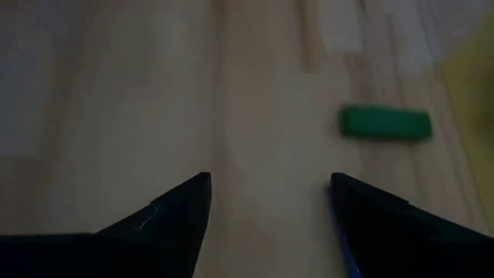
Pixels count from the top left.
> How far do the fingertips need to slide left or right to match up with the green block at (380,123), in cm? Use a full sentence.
Laterally, the green block at (380,123) lies away from the gripper tips by 9.9 centimetres right.
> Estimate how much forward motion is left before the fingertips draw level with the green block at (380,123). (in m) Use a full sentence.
The forward offset of the green block at (380,123) from the gripper's fingertips along the gripper's pointing direction is 0.103 metres.
